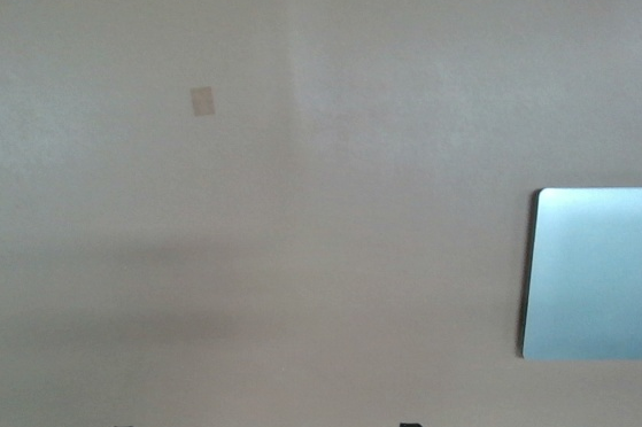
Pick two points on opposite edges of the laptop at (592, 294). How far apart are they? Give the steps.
Actual size ≈ 21.1 cm
Edge pixels: (592, 188), (592, 358)
Size in pixels = 358 - 188 = 170 px
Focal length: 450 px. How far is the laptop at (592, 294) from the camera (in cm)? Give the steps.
Distance = focal length * actual size / size in pixels = 450 * 21.1 / 170 = 55.9 cm
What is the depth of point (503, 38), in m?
0.480
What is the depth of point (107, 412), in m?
0.572
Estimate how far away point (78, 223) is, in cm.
52.2
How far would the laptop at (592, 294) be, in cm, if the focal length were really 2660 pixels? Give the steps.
Distance = focal length * actual size / size in pixels = 2660 * 21.1 / 170 = 330.2 cm
